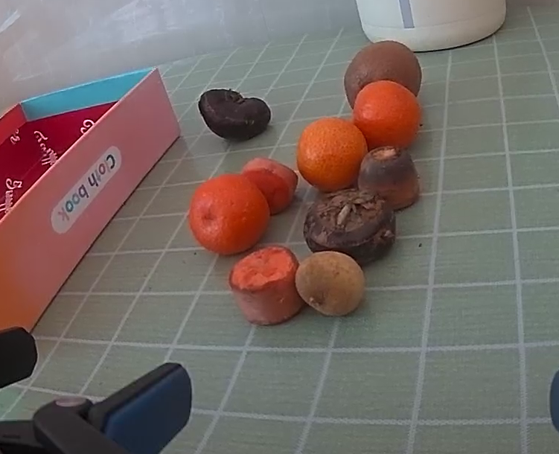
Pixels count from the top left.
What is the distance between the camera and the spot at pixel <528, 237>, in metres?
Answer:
About 0.222 metres from the camera.
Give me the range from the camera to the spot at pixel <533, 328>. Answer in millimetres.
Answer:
184 millimetres, roughly.
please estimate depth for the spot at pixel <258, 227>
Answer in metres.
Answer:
The depth is 0.264 metres.
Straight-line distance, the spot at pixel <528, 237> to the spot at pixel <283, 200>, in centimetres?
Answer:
It's about 12.3 centimetres.
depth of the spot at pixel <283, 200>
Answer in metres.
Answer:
0.284 metres or so.
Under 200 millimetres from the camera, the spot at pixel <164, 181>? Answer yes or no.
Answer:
no
